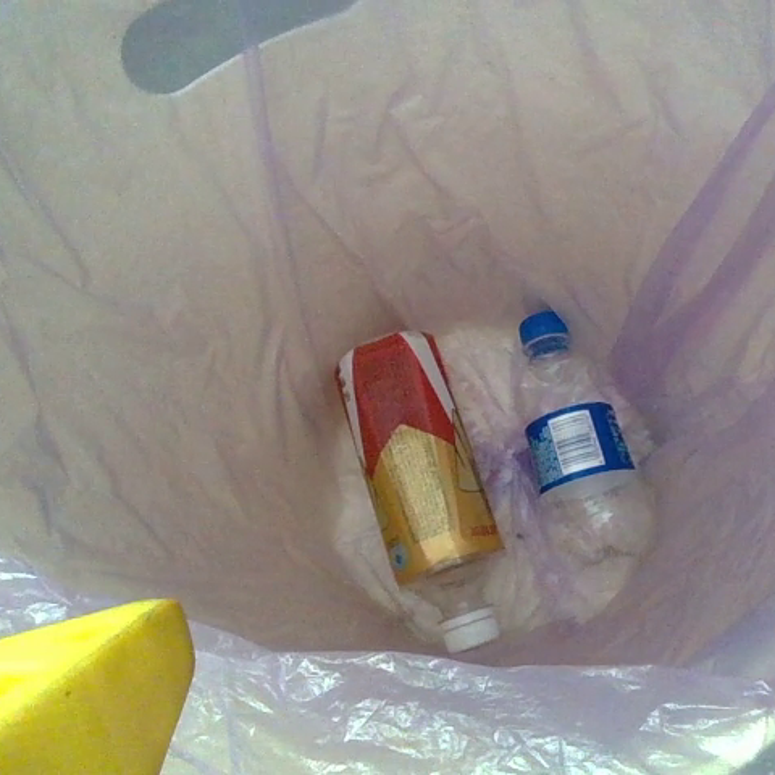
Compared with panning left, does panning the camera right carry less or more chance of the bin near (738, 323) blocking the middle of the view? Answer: more
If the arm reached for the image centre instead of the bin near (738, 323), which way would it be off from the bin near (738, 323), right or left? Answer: left
